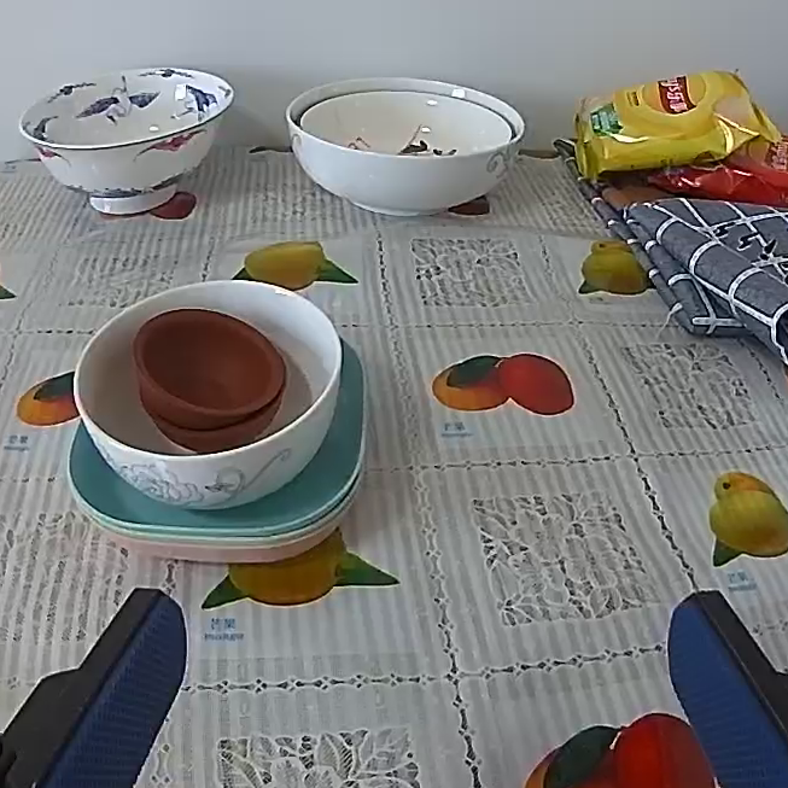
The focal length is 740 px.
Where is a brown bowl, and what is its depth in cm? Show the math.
Position in the image: (208, 368)
Edges: (136, 371), (285, 371)
Apparent size = 285 - 136 = 149 px
Actual size ~ 7.1 cm
Depth = focal length * actual size / apparent size = 740 * 7.1 / 149 = 35.3 cm
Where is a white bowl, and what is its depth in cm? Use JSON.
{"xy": [147, 461], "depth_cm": 28.2}
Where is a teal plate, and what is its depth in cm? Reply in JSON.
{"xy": [328, 478], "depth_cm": 32.3}
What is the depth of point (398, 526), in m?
0.361
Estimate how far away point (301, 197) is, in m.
0.603
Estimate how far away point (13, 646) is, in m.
0.281
